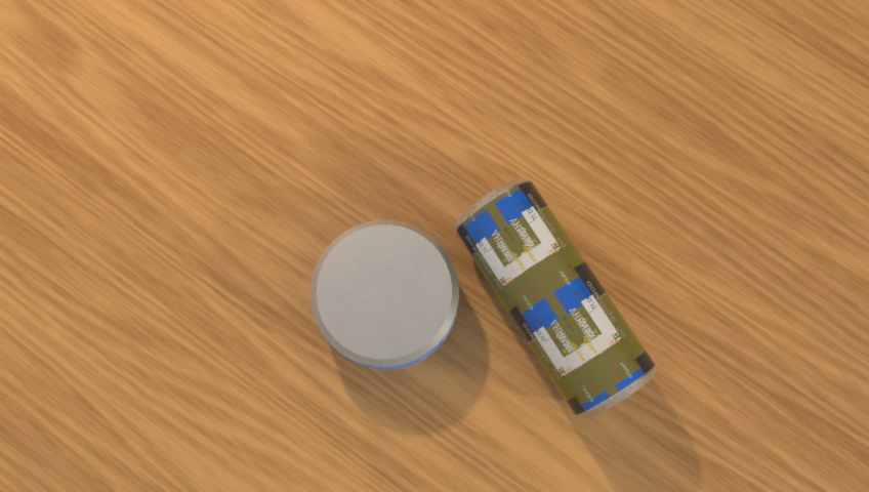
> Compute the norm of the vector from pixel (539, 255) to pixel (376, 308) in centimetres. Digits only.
9.6
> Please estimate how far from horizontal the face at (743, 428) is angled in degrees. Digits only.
0
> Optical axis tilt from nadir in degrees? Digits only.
12
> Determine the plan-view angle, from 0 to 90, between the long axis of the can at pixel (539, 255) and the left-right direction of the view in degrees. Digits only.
58
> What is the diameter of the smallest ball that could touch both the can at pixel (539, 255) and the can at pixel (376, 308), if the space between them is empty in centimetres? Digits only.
1.2
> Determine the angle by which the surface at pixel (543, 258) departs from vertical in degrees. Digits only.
86
